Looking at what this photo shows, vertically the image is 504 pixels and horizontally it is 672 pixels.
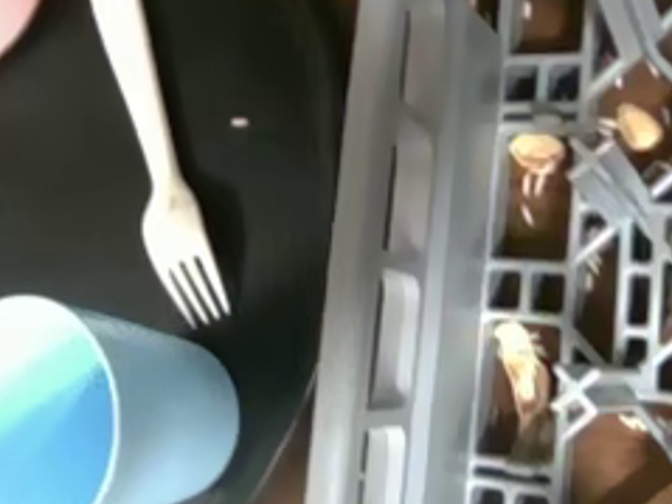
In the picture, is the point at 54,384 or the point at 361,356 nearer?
the point at 361,356

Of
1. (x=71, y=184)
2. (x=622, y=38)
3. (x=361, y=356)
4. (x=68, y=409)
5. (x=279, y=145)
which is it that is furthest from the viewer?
(x=71, y=184)

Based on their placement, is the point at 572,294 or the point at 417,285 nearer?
the point at 417,285

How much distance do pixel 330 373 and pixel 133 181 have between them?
0.183 meters

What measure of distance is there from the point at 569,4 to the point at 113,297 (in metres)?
0.207

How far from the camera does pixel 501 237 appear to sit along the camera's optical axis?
0.303 metres

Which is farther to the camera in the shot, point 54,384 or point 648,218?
point 54,384

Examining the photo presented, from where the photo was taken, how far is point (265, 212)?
344mm

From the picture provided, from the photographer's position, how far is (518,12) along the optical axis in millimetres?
303

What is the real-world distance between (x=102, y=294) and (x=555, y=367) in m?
0.184

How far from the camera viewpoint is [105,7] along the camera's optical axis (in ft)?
1.249

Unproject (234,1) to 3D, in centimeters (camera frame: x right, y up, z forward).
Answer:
(-4.1, 10.1, 36.3)

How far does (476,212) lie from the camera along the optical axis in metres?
0.281

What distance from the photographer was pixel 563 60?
28.9 cm

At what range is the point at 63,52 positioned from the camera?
15.69 inches

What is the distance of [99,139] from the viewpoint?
383 mm

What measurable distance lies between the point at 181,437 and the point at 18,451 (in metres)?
0.055

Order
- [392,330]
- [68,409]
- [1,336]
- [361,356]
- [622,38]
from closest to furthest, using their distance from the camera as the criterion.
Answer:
[361,356], [392,330], [622,38], [1,336], [68,409]

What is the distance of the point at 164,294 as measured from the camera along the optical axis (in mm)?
360

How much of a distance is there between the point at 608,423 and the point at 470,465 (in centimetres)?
4.4

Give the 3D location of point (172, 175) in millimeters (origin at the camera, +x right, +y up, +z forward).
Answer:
(-63, 30, 356)

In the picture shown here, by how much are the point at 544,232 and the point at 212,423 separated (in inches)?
5.01

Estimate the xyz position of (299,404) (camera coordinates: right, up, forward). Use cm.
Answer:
(-1.2, -5.1, 31.7)
